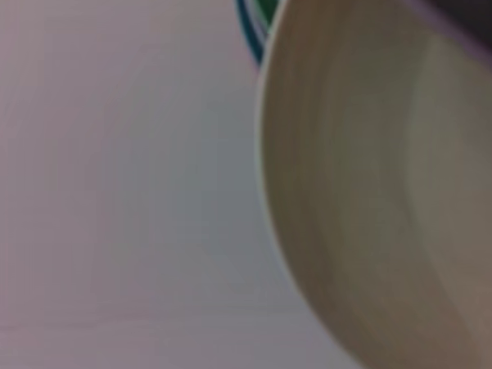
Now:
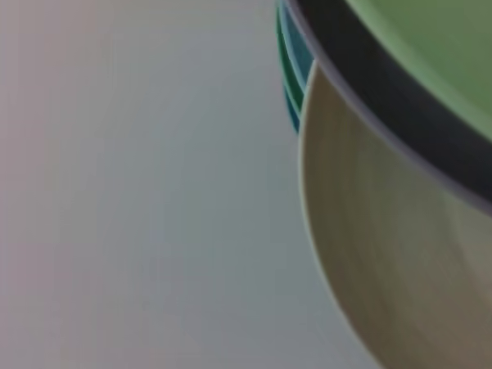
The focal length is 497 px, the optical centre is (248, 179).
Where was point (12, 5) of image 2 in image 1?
out of view
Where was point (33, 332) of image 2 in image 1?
out of view
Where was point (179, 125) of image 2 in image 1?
[113, 13]
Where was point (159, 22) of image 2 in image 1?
out of view
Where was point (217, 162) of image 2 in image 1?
[152, 60]
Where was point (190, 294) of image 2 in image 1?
[110, 199]
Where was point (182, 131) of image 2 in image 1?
[115, 20]
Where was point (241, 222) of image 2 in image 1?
[174, 128]
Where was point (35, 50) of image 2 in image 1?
out of view
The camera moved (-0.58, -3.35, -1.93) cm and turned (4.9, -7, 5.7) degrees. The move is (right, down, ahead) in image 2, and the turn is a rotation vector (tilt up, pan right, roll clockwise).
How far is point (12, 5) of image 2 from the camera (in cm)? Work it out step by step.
Match in image 1: out of view, so can't triangulate
Depth by eye ≈ 37.6 cm
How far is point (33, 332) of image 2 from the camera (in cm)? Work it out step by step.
Match in image 1: out of view, so can't triangulate
Depth by eye ≈ 36.2 cm
